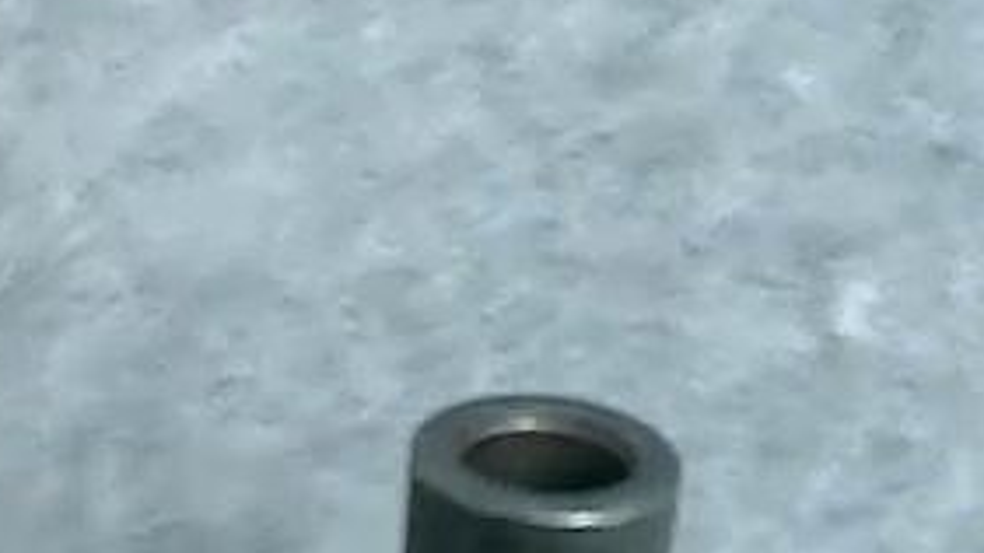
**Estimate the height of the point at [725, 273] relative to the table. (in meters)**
0.000 metres.

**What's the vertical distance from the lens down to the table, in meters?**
0.194 metres.

